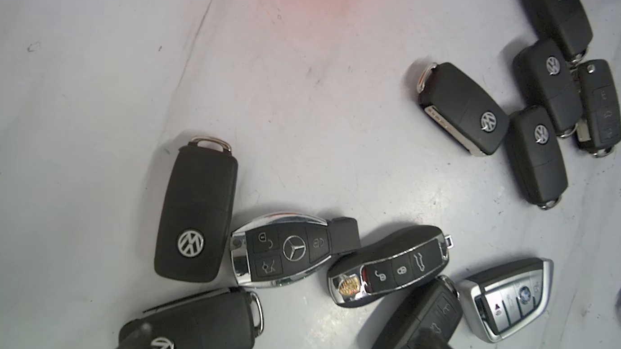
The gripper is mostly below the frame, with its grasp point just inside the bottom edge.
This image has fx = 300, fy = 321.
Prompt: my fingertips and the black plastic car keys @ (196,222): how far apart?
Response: 2.8 in

